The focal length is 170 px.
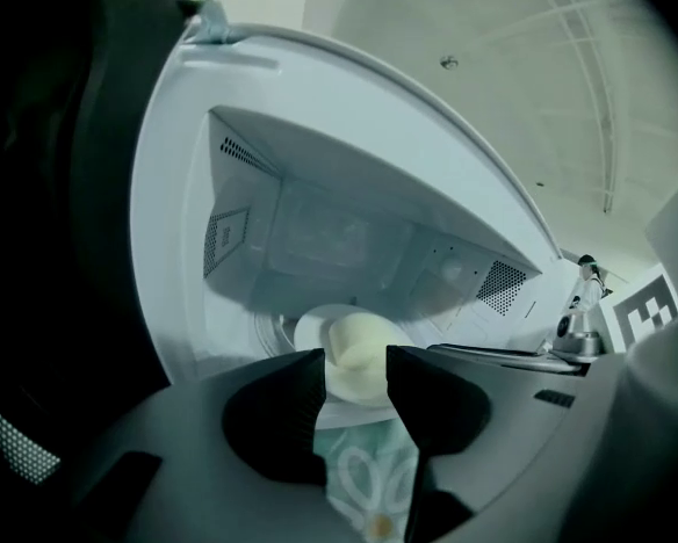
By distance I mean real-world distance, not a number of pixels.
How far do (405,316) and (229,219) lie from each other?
1.018 ft

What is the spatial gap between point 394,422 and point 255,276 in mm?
272

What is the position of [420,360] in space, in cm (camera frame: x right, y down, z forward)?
(3.6, 4.0, 6.9)

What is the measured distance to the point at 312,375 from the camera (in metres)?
0.082

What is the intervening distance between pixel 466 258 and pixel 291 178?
0.954ft

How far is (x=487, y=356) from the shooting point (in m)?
0.088

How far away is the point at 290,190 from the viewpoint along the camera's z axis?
0.888 ft

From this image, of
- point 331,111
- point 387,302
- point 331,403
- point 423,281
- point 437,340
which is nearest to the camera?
point 331,111

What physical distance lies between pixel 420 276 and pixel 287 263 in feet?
0.817

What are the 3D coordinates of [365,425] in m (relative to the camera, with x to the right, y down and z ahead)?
(0.025, 0.166, 0.153)

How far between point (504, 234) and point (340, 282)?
295mm

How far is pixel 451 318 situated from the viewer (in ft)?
0.737

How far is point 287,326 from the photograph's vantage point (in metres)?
0.205

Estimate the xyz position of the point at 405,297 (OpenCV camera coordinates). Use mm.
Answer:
(132, 53, 330)

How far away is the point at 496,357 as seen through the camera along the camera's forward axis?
3.25 inches

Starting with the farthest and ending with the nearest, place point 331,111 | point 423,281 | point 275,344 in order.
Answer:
1. point 423,281
2. point 275,344
3. point 331,111

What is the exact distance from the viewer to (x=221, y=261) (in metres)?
0.163

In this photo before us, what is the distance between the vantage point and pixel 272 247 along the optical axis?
0.304 metres

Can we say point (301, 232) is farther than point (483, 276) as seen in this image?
Yes

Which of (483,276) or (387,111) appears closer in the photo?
(387,111)

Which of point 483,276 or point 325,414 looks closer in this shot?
point 325,414

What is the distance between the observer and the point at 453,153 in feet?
0.189

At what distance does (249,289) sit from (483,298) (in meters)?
0.313
